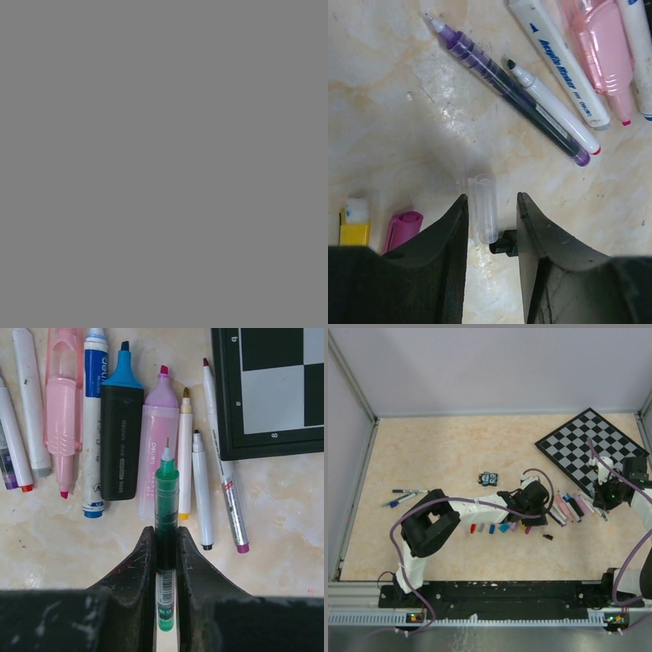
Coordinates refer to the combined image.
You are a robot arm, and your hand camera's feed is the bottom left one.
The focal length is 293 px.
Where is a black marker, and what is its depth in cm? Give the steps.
Pixel: (120, 429)
Opposite edges: (100, 421), (140, 421)
Span in pixels = 140 - 100 = 40 px
Physical span ≈ 2.5 cm
Distance from the camera = focal length × physical span / span in pixels = 293 × 2.5 / 40 = 18.3 cm
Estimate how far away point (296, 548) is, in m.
0.217
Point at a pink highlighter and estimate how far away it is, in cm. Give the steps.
Pixel: (152, 416)
Opposite edges: (140, 442), (176, 445)
Span in pixels = √((176 - 140)² + (445 - 442)²) = 36 px
Physical span ≈ 2.3 cm
Distance from the camera = focal length × physical span / span in pixels = 293 × 2.3 / 36 = 18.7 cm
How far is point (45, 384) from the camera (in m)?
0.194
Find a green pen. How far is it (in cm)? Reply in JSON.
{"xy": [166, 490], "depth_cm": 11.1}
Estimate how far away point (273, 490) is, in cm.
20.7
